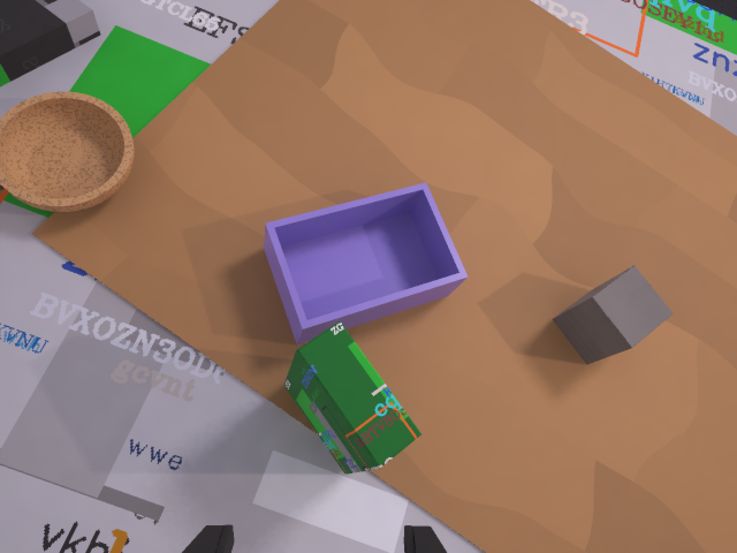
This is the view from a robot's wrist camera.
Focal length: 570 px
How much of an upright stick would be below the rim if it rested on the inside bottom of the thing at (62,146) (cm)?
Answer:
1.8
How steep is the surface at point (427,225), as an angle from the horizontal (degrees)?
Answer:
90
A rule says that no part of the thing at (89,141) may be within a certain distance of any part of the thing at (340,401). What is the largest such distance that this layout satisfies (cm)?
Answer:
13.3
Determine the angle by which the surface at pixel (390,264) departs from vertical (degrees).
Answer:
90
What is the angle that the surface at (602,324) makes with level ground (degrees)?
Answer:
90
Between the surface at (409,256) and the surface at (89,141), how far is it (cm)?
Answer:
19.1
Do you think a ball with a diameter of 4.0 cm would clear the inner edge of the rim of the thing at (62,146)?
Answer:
yes
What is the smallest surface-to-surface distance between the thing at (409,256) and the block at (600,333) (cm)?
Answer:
6.5
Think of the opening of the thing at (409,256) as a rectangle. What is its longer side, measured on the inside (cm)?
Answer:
8.5
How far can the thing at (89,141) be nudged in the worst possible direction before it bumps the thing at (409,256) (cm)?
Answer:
7.9
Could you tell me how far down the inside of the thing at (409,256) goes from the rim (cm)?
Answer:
2.9
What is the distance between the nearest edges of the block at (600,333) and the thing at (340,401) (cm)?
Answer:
13.1
